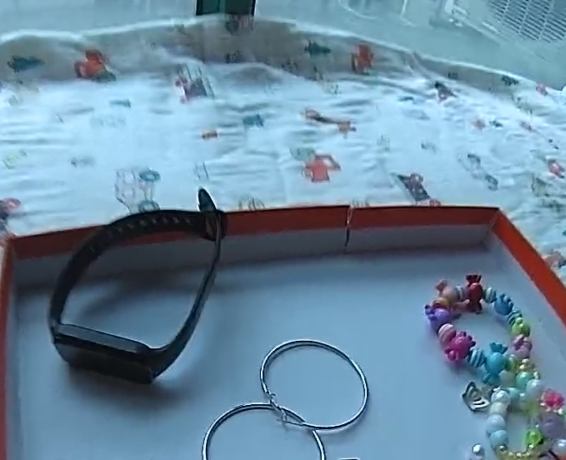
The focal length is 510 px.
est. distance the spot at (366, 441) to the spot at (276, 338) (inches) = 2.5
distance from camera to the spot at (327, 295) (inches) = 10.5
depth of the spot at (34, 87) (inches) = 15.6
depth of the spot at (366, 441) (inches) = 7.9
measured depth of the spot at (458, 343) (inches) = 9.6
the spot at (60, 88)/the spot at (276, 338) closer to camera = spot at (276, 338)
